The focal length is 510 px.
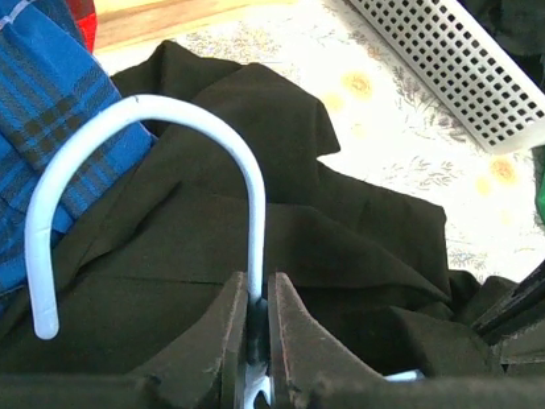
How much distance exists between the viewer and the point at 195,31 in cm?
45.6

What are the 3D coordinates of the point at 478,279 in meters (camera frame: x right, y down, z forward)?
(0.189, 0.069, 0.468)

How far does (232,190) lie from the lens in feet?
1.066

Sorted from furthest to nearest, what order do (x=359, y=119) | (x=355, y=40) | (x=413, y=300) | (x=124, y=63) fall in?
(x=355, y=40) > (x=359, y=119) > (x=124, y=63) > (x=413, y=300)

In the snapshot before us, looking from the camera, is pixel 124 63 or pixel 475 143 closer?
pixel 124 63

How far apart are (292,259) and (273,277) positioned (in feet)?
0.631

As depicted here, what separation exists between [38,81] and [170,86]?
15.4cm

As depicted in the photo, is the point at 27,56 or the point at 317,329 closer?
the point at 317,329

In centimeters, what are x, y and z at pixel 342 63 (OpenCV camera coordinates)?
(6.9, -13.9, 51.2)

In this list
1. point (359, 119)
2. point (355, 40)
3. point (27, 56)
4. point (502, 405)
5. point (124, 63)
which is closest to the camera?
point (502, 405)

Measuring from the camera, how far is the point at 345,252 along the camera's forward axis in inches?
14.02

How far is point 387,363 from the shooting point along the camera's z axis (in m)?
0.204

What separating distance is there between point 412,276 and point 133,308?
204mm

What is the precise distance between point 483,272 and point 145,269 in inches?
13.05

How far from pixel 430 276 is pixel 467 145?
0.667 ft

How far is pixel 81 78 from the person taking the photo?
0.872 feet

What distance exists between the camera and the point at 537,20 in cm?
49.6

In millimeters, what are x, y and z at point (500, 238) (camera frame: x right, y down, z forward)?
(222, 33, 498)

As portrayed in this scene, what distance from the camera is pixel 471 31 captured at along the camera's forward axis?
1.438 ft

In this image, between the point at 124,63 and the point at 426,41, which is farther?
the point at 426,41

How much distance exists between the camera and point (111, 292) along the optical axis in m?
0.264

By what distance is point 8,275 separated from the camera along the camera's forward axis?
0.842 feet

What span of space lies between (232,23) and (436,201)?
0.252m
